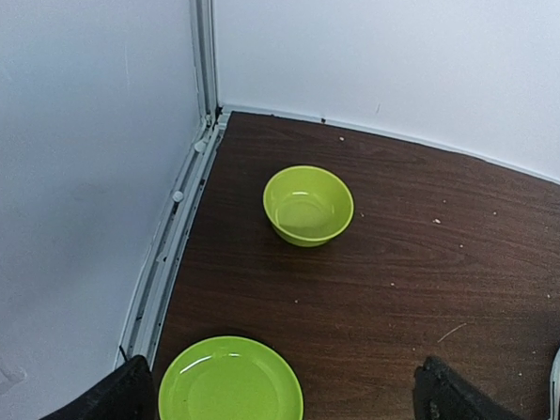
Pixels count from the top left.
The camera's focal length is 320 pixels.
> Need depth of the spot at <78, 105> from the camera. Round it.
22 centimetres.
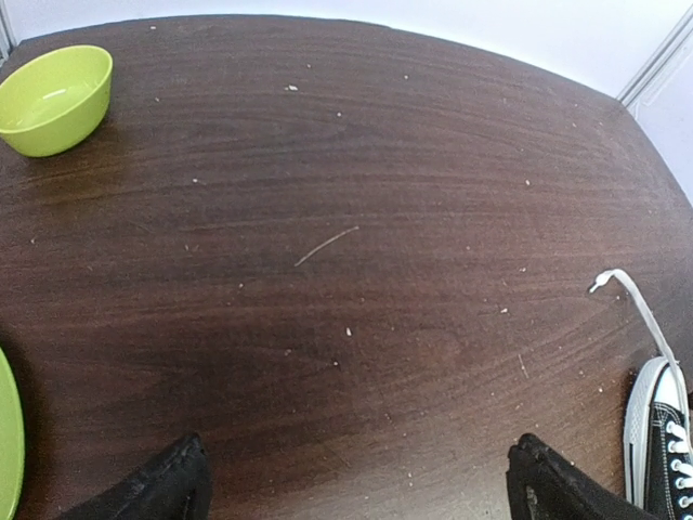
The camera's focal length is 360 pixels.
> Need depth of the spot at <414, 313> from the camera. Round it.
24 centimetres.
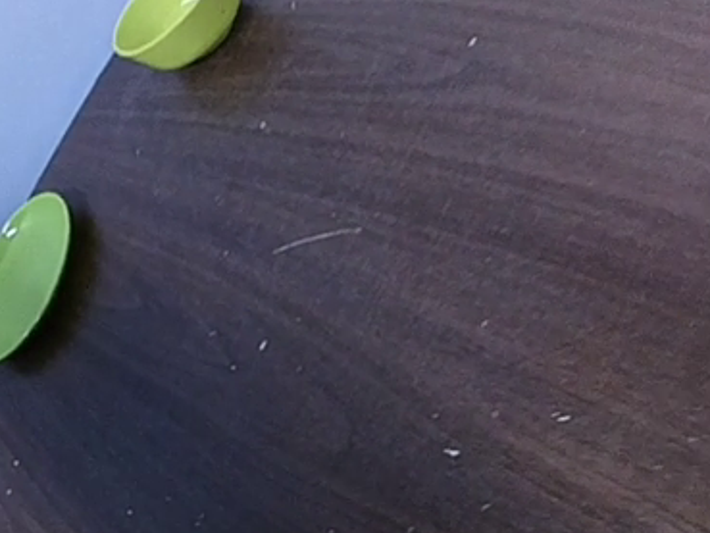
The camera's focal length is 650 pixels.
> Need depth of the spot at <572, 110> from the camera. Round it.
29 centimetres.
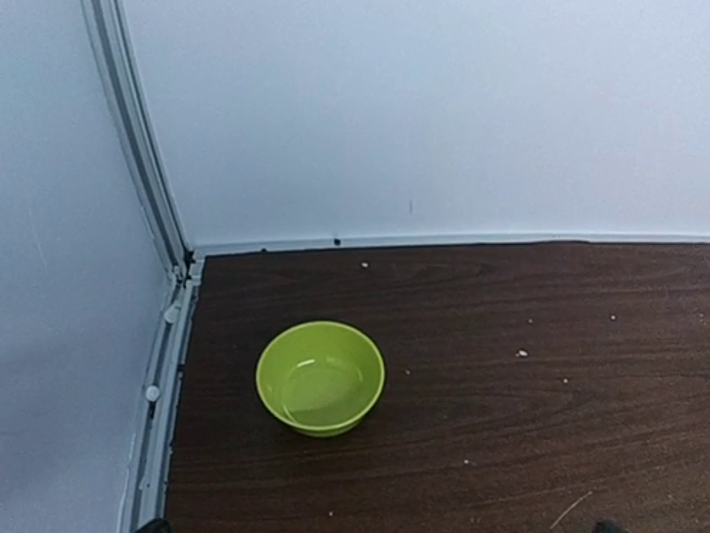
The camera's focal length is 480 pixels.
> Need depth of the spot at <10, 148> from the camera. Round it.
29 centimetres.
